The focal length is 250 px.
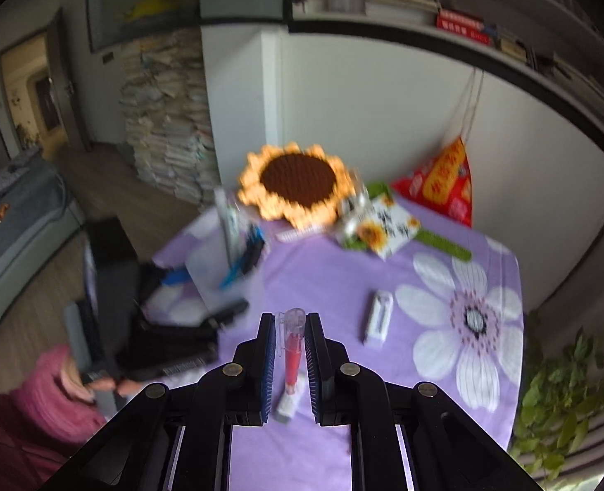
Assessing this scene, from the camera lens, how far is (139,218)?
1213 millimetres

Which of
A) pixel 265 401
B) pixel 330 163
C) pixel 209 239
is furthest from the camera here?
pixel 330 163

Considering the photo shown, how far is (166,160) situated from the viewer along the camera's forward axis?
1194mm

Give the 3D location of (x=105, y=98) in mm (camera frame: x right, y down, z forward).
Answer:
(-1859, -1446, 1588)

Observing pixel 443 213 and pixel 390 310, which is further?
pixel 443 213

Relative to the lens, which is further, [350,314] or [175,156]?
[175,156]

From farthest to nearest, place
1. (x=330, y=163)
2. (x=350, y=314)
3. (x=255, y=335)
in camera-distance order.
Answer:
1. (x=330, y=163)
2. (x=350, y=314)
3. (x=255, y=335)

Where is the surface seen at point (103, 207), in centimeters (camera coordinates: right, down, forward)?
(-130.6, -26.9, 129.3)

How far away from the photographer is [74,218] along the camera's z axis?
99.0 cm

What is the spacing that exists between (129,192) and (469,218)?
179.6 cm

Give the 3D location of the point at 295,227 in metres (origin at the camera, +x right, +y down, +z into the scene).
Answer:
(-0.010, -0.027, 0.376)

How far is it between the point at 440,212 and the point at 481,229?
10.41 inches

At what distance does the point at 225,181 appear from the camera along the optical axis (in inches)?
37.03

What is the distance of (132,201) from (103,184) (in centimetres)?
54.8

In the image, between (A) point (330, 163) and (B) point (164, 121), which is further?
(B) point (164, 121)

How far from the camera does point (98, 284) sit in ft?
0.371

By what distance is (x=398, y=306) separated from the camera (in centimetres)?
32.2

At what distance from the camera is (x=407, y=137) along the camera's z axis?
58.1 centimetres

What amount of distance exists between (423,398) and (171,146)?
1377 mm

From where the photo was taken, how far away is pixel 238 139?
0.773 m

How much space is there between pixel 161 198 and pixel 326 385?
155.8 centimetres

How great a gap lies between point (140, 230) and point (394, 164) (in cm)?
122.1

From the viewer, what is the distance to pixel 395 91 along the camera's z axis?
0.516 m
